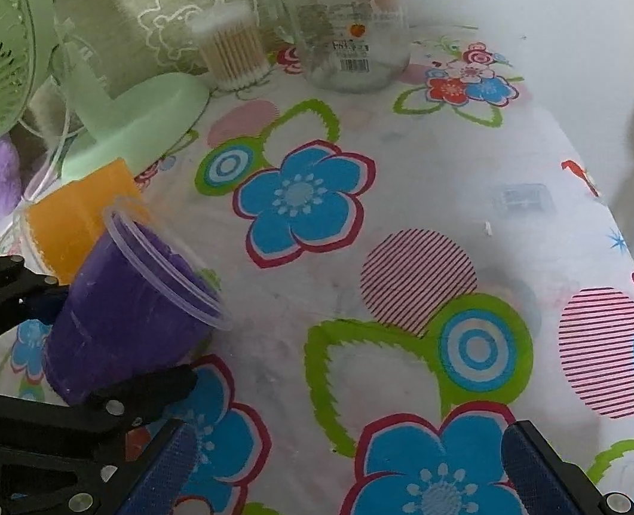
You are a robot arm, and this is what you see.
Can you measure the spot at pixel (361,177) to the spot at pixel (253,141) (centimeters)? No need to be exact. 9 cm or so.
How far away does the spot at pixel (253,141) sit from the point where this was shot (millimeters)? Its depth is about 257 mm.
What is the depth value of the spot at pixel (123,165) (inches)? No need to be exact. 8 in or so.
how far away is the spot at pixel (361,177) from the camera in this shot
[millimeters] It's 210 mm away.
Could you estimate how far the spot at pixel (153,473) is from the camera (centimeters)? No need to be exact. I'd estimate 8 cm.
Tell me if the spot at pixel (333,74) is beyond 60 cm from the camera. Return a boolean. false
